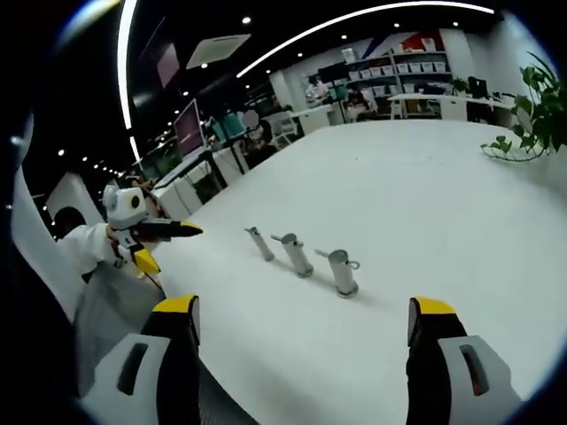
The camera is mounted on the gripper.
Q: Find out if the point at 272,346 is farther than 0.12 metres from the camera
(yes/no)
A: yes
Q: Find the real distance, not the image one, between the point at 154,146 and the point at 237,319. A rough figure will do. Answer in a sentence.
A: The straight-line distance between the point at 154,146 and the point at 237,319 is 5.5 metres.
Q: Which of the point at 242,146 or the point at 312,104 is the shorter distance from the camera? Answer in a sentence.
A: Of the point at 242,146 and the point at 312,104, the lower depth value goes to the point at 242,146.
